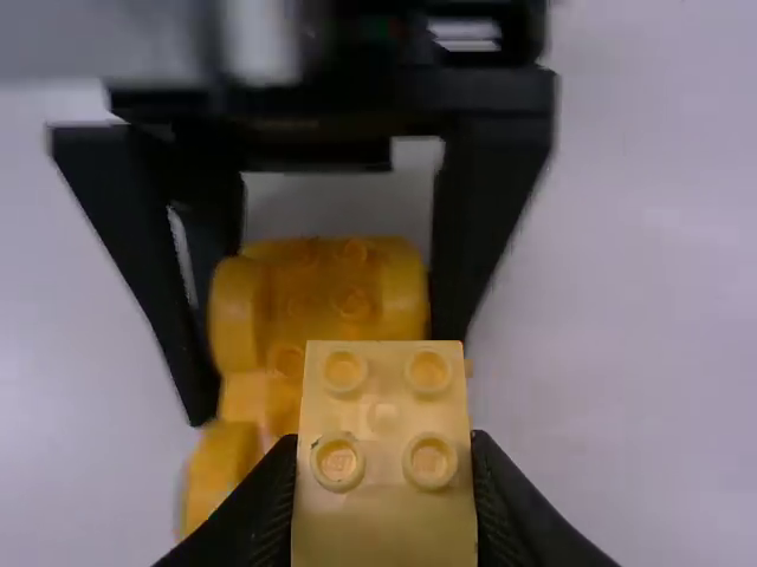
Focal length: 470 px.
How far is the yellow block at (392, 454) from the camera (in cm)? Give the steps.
True size: about 3.1 cm
Endpoints: (298, 454), (470, 454)
Size in the image = 470 - 298 = 172 px
Distance from the camera = focal length * true size / size in the image = 470 * 3.1 / 172 = 8.5 cm
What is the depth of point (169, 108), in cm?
9.4
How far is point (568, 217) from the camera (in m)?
0.166
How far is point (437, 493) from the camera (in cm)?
8.0
